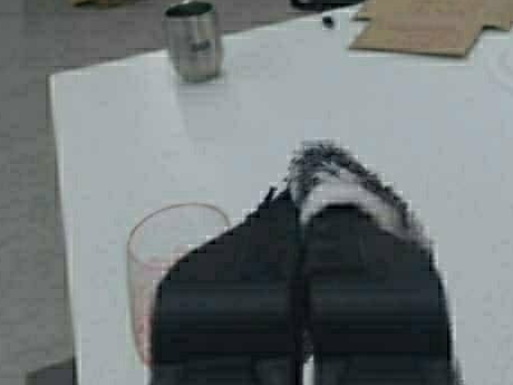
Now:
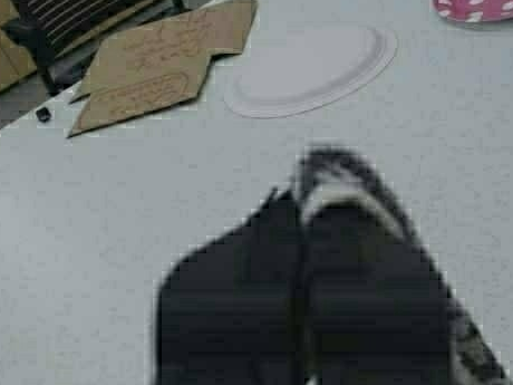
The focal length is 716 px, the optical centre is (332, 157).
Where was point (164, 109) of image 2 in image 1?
[434, 55]
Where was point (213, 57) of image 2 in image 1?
[484, 26]
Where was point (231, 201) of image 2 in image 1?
[486, 148]
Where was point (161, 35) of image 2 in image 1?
out of view
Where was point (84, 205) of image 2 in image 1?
[363, 107]
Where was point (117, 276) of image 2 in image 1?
[388, 169]
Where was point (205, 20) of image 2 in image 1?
out of view
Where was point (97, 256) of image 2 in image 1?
[373, 149]
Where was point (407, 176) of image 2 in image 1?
out of view
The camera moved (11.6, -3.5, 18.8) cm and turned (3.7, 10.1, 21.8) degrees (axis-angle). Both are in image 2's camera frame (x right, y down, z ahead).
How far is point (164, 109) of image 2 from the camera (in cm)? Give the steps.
Same point in image 1: (434, 55)
Lens distortion: small
Corrected for the turn = (434, 55) rotated by (-3.7, -10.1, -21.8) degrees = (274, 95)
Shift in x = 274 - 164 = 110 px
Pixels from centre = 274 - 332 = -58 px
Depth = (focal length · move right - pixels from centre · move ahead) / shift = (716 · 11.6 - (-58) · 18.8) / 110 = (8305.6 - (-1090.4)) / 110 = 9396 / 110 = 85.4 cm
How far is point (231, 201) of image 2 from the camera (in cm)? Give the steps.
Same point in image 1: (486, 148)
Lens distortion: small
Corrected for the turn = (486, 148) rotated by (-3.7, -10.1, -21.8) degrees = (355, 161)
Shift in x = 355 - 231 = 124 px
Pixels from centre = 355 - 332 = 23 px
Depth = (focal length · move right - pixels from centre · move ahead) / shift = (716 · 11.6 - 23 · 18.8) / 124 = (8305.6 - 432.4) / 124 = 7873.2 / 124 = 63.5 cm
